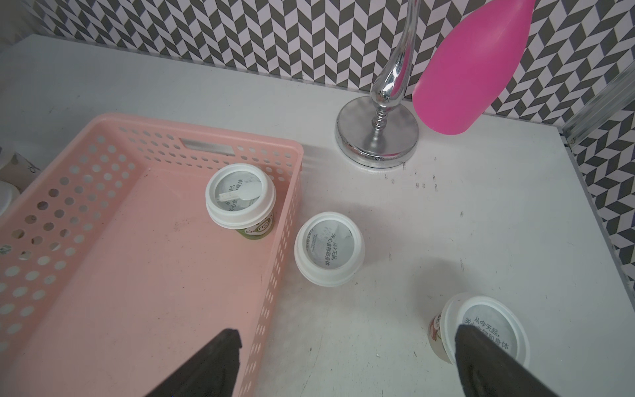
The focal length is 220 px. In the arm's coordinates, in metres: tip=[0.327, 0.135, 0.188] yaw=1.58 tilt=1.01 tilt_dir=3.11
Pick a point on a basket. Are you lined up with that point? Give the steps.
Basket: pixel (126, 279)
Where the gripper would land if lowered straight down: (325, 345)
Error right in the image ≈ -0.234 m
Error up in the image ≈ 0.060 m
Image right, in the arm's axes = (cos(yaw), sin(yaw)) = (cos(1.58), sin(1.58)) = (-0.009, 1.000)
Image up, in the arm's axes = (-sin(yaw), cos(yaw)) = (-1.000, -0.009)
Move = error right × image right + error up × image up = -0.234 × (-0.009, 1.000) + 0.060 × (-1.000, -0.009) = (-0.058, -0.235) m
Goal = tip + move = (0.327, 0.135) + (-0.058, -0.235) = (0.269, -0.100) m
Distance to move = √((-0.058)² + (-0.235)²) = 0.242 m
Lined up (within 0.02 m)? 0.242 ≥ 0.02, so no
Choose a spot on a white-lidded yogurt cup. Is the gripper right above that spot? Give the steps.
White-lidded yogurt cup: pixel (248, 217)
Where the gripper would land if lowered straight down: (325, 345)
Error right in the image ≈ -0.085 m
Error up in the image ≈ 0.105 m
Image right, in the arm's axes = (cos(yaw), sin(yaw)) = (cos(1.58), sin(1.58)) = (-0.009, 1.000)
Image up, in the arm's axes = (-sin(yaw), cos(yaw)) = (-1.000, -0.009)
Move = error right × image right + error up × image up = -0.085 × (-0.009, 1.000) + 0.105 × (-1.000, -0.009) = (-0.104, -0.086) m
Goal = tip + move = (0.327, 0.135) + (-0.104, -0.086) = (0.223, 0.049) m
Distance to move = √((-0.104)² + (-0.086)²) = 0.135 m
Lined up (within 0.02 m)? 0.135 ≥ 0.02, so no
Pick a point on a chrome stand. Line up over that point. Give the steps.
Chrome stand: pixel (375, 127)
Where the gripper would land if lowered straight down: (325, 345)
Error right in the image ≈ 0.082 m
Error up in the image ≈ 0.304 m
Image right, in the arm's axes = (cos(yaw), sin(yaw)) = (cos(1.58), sin(1.58)) = (-0.009, 1.000)
Image up, in the arm's axes = (-sin(yaw), cos(yaw)) = (-1.000, -0.009)
Move = error right × image right + error up × image up = 0.082 × (-0.009, 1.000) + 0.304 × (-1.000, -0.009) = (-0.305, 0.079) m
Goal = tip + move = (0.327, 0.135) + (-0.305, 0.079) = (0.022, 0.214) m
Distance to move = √((-0.305)² + 0.079²) = 0.315 m
Lined up before moving (within 0.02 m)? 0.315 ≥ 0.02, so no
